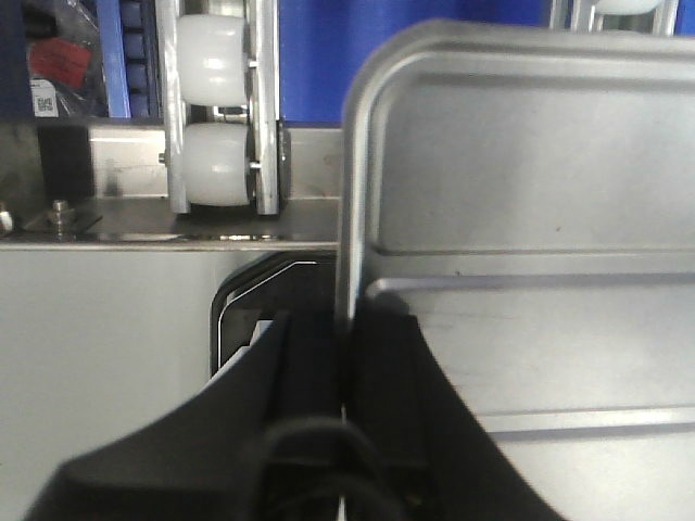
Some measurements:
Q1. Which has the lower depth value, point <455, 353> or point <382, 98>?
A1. Point <382, 98>

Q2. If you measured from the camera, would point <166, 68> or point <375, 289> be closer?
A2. Point <375, 289>

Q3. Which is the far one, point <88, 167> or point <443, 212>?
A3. Point <88, 167>

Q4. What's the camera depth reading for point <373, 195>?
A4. About 11.7 cm

